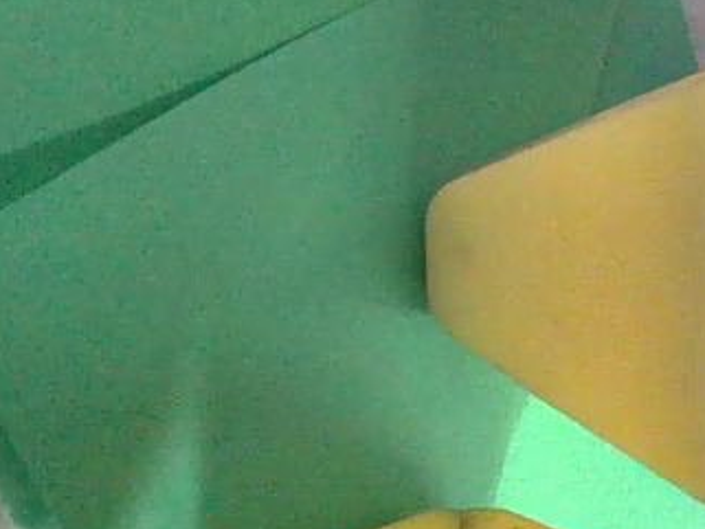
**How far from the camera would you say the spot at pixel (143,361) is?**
I'd say 0.075m.

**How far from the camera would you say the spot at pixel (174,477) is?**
I'd say 0.078m.

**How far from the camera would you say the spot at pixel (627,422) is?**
I'd say 0.069m.

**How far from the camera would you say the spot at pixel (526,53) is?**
I'd say 0.096m.

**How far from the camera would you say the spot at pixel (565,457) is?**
I'd say 0.107m.

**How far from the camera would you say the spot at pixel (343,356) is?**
I'd say 0.087m.

